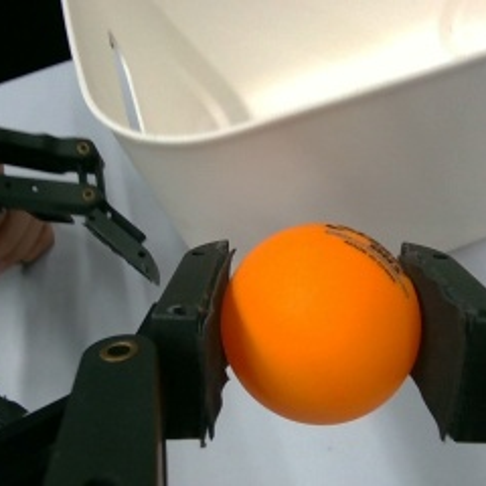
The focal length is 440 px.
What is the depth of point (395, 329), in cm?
7.0
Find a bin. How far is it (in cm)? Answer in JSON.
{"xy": [410, 130], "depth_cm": 12.8}
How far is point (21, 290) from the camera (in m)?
0.27
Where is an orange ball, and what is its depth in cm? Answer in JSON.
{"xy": [320, 320], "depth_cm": 6.6}
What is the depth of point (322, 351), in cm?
6.6
